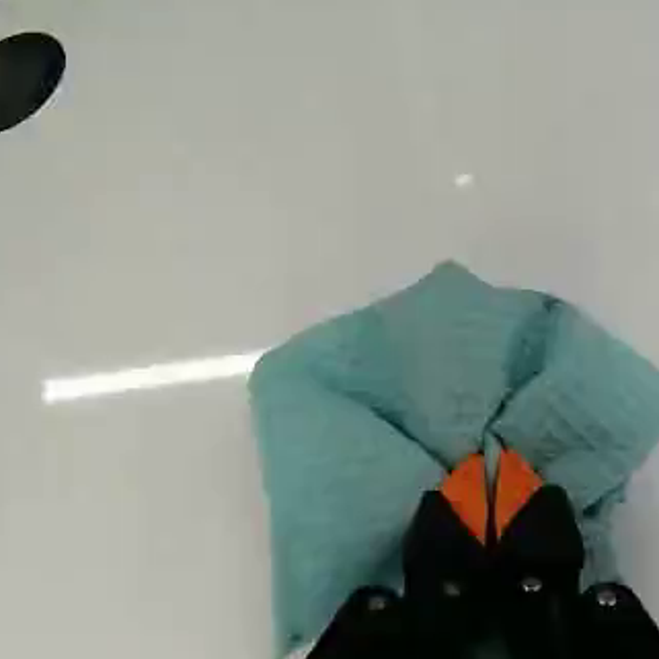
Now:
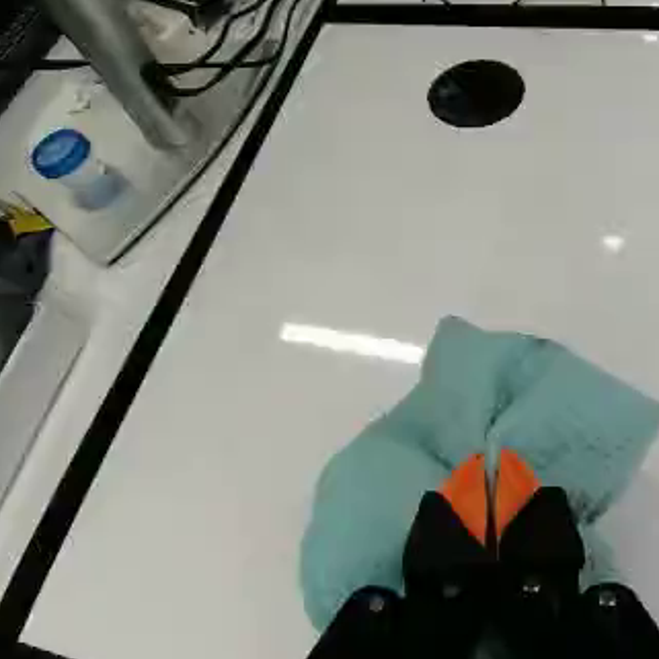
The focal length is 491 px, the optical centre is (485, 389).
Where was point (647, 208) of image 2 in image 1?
[219, 177]
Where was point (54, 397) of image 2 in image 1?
out of view
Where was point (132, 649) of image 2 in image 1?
out of view
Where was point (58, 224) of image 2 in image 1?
out of view
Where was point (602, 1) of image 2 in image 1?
out of view
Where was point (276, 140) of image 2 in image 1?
out of view
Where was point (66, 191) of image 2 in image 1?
out of view
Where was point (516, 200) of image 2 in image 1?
[58, 215]
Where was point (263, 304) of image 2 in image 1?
out of view
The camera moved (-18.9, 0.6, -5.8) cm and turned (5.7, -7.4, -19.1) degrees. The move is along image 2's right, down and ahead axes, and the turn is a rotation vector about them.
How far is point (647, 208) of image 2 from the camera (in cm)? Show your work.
Match in image 1: (219, 177)
Lens distortion: small
With the camera's turn undone = (219, 177) rotated by (-5.7, 7.4, 19.1) degrees = (371, 183)
Parallax in x = 371 - 647 = -276 px
Pixels from centre = 371 - 485 = -114 px
Depth = (focal length * move right - pixels from centre * move ahead) / parallax = (491 * (-18.9) - (-114) * (-5.8)) / (-276) = (-9279.9 - 661.2) / (-276) = -9941.1 / (-276) = 36.0 cm
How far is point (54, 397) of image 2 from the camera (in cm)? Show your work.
Match in image 1: out of view, so can't triangulate
Depth by eye ≈ 39.3 cm
